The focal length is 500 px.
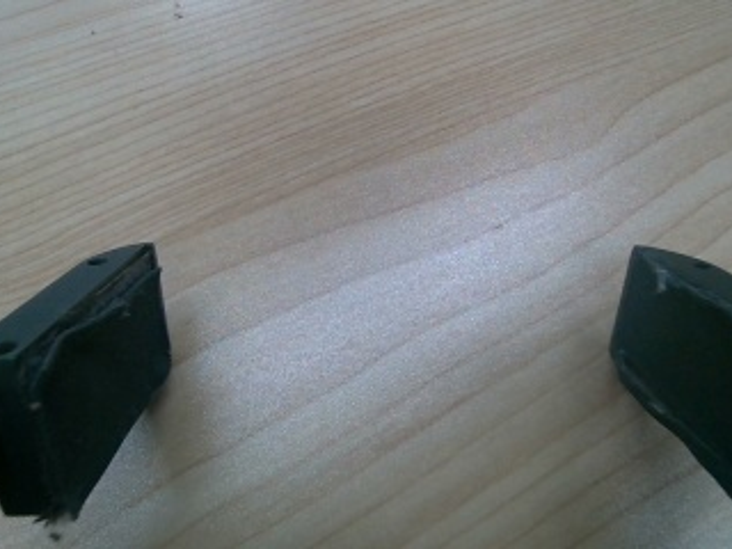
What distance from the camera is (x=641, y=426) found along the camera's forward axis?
102 mm

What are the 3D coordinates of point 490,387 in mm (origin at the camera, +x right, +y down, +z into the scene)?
(26, 24, 105)

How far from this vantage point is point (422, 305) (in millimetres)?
113

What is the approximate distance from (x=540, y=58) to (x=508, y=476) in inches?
4.46

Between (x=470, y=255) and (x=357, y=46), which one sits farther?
(x=357, y=46)

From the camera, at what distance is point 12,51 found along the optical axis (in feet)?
0.470

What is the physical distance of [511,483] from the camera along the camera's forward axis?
9.8 centimetres

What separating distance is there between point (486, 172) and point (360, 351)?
0.056 meters

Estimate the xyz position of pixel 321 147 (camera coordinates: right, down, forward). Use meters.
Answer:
(-0.012, -0.033, 0.130)

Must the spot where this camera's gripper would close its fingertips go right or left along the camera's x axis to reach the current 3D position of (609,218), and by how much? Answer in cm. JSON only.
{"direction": "right", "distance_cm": 5.1}

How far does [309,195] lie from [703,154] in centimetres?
10.2

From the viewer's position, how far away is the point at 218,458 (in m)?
0.100

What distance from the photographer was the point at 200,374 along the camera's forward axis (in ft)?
0.351

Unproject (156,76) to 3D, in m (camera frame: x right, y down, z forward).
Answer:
(-0.059, -0.056, 0.140)

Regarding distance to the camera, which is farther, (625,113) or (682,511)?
(625,113)

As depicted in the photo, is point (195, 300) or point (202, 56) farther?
point (202, 56)

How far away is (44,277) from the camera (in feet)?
0.381

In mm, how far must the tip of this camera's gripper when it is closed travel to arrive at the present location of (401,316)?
7

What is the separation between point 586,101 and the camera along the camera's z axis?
136 millimetres

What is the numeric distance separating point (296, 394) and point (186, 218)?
0.052m

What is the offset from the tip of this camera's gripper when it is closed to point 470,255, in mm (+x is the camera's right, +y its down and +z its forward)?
(16, -7, 6)

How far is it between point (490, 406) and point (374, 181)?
60 mm

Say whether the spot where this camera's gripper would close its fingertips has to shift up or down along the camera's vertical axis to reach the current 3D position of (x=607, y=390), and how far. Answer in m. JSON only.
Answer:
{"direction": "down", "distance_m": 0.022}

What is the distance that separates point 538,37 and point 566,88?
2.0cm

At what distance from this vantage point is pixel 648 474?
0.098 metres
